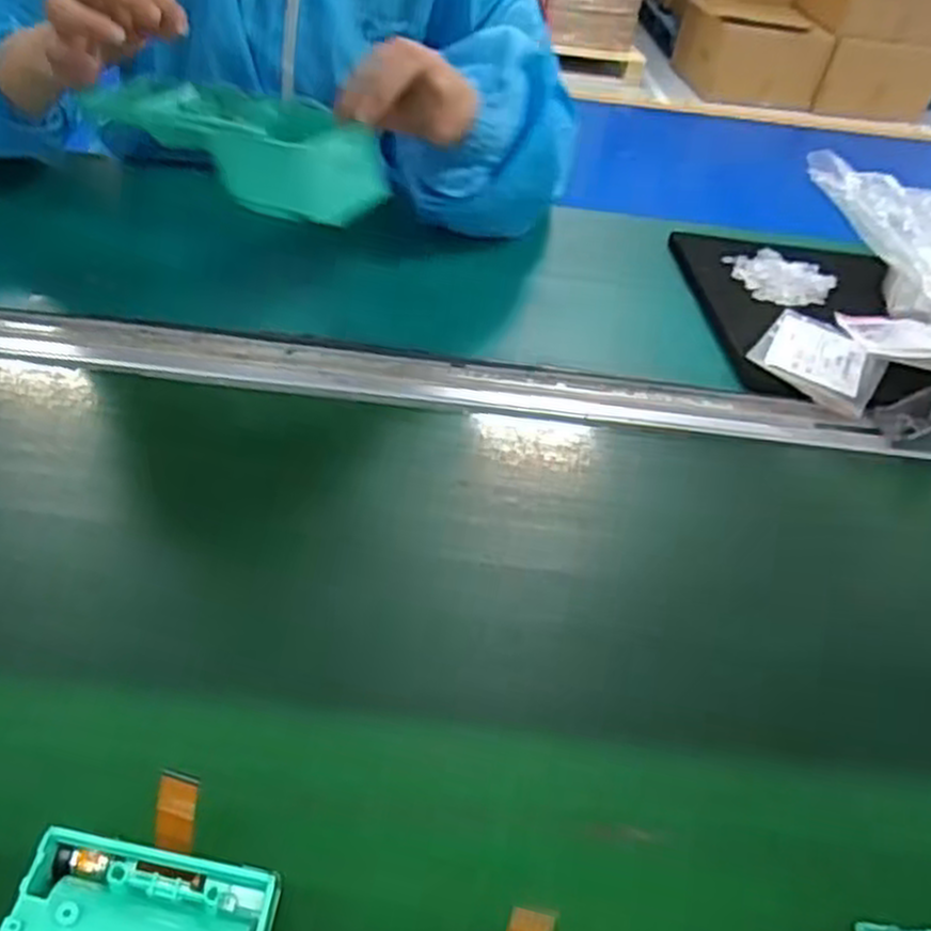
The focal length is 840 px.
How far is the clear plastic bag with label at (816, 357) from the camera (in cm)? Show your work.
Edge pixels: (767, 329), (873, 395)
Real size ≈ 8.6 cm
Size in the image = √((873 − 767)² + (395 − 329)²) = 125 px
Distance from the camera = focal length × real size / size in the image = 840 × 8.6 / 125 = 57.8 cm
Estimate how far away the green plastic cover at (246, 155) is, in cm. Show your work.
Edge pixels: (84, 114), (387, 166)
Real size ≈ 19.2 cm
Size in the image = √((387 − 84)² + (166 − 114)²) = 307 px
Distance from the camera = focal length × real size / size in the image = 840 × 19.2 / 307 = 52.5 cm
